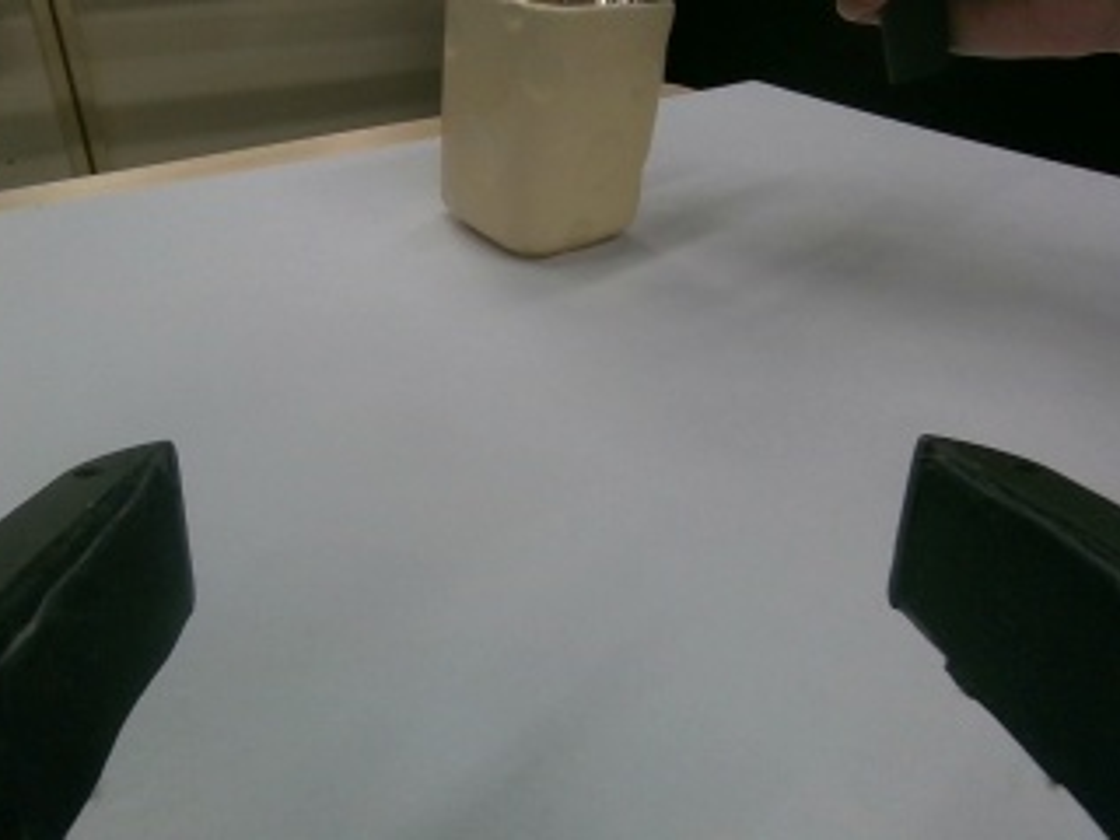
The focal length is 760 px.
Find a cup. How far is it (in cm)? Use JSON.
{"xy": [558, 120], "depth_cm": 31.7}
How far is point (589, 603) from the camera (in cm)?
20.1
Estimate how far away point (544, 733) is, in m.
0.17
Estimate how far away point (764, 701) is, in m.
0.18
